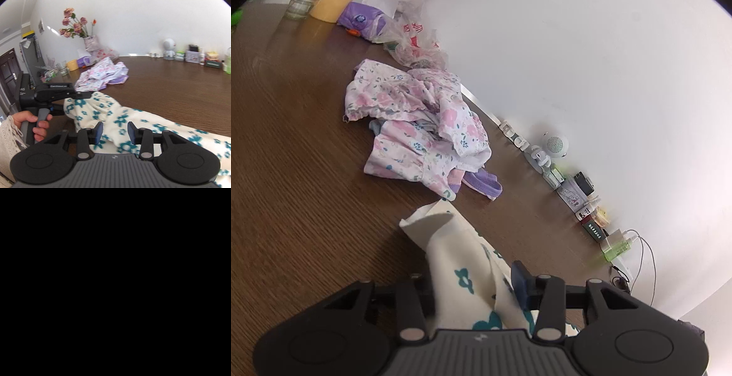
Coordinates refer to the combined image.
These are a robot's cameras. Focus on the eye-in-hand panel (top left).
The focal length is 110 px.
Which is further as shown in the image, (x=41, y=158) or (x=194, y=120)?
(x=194, y=120)

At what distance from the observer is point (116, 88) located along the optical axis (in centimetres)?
39.1

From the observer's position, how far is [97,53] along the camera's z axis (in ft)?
2.740

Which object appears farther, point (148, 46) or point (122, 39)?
point (122, 39)

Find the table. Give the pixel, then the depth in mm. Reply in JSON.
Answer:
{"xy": [180, 89], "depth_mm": 295}

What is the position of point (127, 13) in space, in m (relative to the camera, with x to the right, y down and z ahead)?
(0.085, -0.610, 0.601)

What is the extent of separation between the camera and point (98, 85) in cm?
40.7

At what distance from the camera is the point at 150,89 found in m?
0.334

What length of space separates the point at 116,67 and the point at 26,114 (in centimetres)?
39.5

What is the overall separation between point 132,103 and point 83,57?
65.0 centimetres

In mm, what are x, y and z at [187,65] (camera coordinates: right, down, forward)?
(367, -168, 445)

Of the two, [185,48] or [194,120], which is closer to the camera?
[194,120]

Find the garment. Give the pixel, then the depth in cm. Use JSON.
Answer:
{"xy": [130, 115], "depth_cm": 22.3}

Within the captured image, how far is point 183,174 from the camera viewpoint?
0.034m

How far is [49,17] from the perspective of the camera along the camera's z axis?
1190 millimetres

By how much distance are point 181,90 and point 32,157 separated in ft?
1.177

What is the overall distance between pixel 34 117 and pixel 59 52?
1790 mm

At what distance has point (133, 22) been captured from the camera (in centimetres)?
62.2

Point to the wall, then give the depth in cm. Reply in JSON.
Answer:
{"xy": [137, 21], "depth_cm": 60.6}

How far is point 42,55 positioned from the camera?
223.5 centimetres
